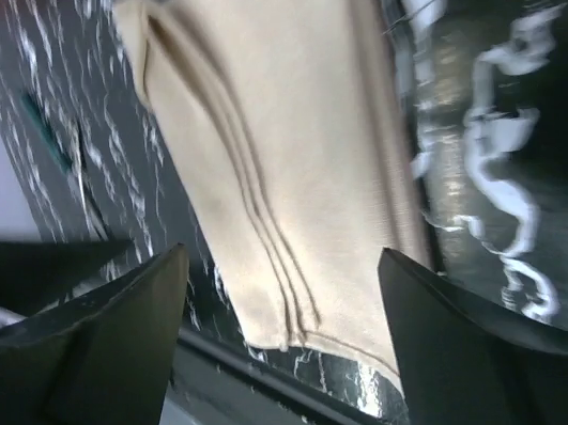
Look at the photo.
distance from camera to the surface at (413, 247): 20.7 cm
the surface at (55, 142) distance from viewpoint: 49.3 cm
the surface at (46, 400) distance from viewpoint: 6.8 cm
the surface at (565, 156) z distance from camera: 15.4 cm
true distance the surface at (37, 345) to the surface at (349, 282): 20.2 cm
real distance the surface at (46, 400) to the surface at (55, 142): 49.8 cm
